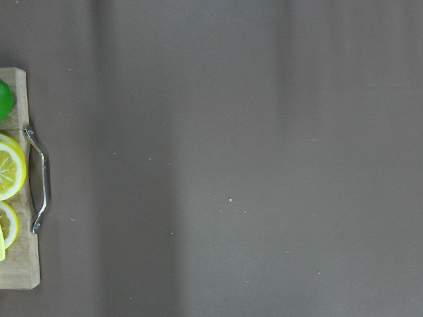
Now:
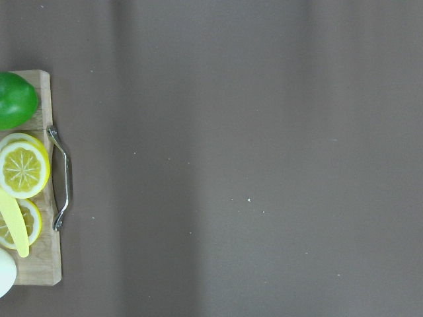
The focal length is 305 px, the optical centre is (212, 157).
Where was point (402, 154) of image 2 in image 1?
[380, 154]
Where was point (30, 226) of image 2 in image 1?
[6, 229]
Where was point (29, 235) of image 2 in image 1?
[5, 238]
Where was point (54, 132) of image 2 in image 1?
[31, 132]
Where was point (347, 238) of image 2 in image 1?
[327, 237]
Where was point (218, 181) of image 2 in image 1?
[200, 181]
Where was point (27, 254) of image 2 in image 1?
[3, 257]
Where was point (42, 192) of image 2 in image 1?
[18, 193]
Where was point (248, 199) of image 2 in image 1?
[230, 199]
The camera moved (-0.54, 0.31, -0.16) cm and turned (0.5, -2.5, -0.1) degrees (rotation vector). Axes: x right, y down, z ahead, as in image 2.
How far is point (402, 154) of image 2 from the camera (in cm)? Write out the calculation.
Same point in image 1: (380, 154)
Lens distortion: small
Without the rotation = (380, 154) rotated by (-0.5, 2.5, 0.1) degrees = (398, 157)
Shift in x = 398 − 402 = -4 px, too small to triangulate
Estimated depth ≈ 31.2 cm
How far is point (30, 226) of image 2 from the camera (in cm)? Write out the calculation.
Same point in image 1: (6, 229)
Lens distortion: small
Without the rotation = (6, 229) rotated by (-0.5, 2.5, 0.1) degrees = (24, 229)
Shift in x = 24 − 30 = -6 px, too small to triangulate
Estimated depth ≈ 33.3 cm
